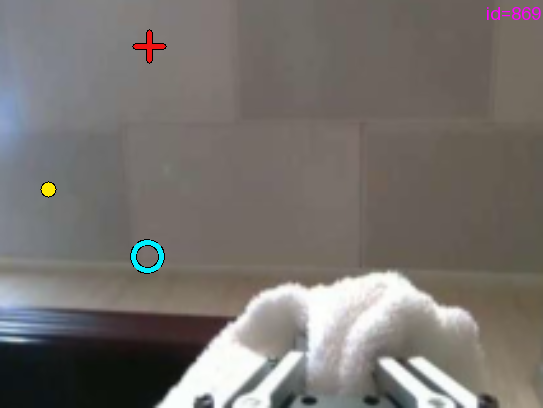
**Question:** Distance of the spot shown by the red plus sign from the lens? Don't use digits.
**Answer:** Forty-one inches.

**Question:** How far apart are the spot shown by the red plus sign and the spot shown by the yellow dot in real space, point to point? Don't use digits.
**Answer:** Seventeen inches.

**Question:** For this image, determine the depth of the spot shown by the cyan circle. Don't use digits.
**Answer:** Forty-six inches.

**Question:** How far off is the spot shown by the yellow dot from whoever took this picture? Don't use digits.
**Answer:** Forty-seven inches.

